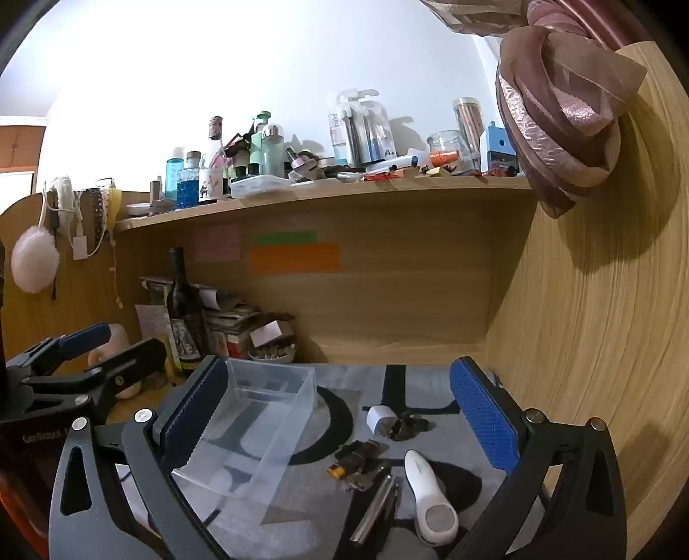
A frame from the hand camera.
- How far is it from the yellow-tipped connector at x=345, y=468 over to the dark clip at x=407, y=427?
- 113 millimeters
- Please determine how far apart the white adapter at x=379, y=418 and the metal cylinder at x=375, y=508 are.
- 142 millimeters
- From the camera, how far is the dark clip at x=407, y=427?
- 337 millimeters
